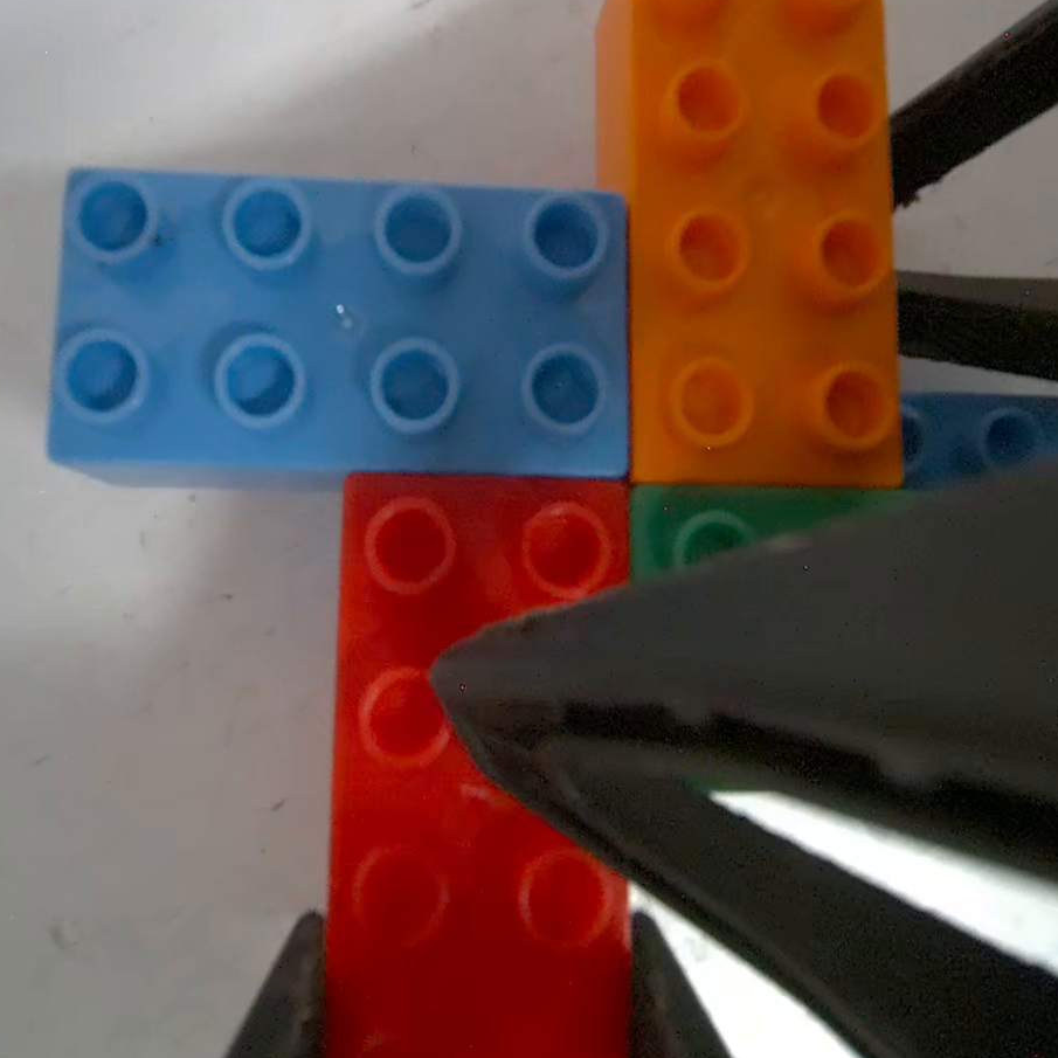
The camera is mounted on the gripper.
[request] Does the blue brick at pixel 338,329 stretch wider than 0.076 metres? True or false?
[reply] False
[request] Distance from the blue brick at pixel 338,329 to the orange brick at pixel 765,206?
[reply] 0.050 metres
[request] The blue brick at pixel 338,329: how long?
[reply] 0.062 metres
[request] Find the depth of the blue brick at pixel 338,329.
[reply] 0.086 metres
